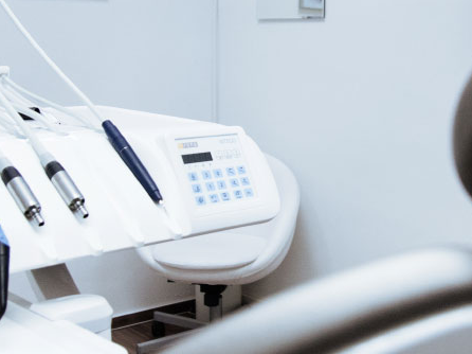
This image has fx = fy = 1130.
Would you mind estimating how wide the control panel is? ~0.12 m
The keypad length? ~0.09 m
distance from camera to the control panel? ~1.63 m
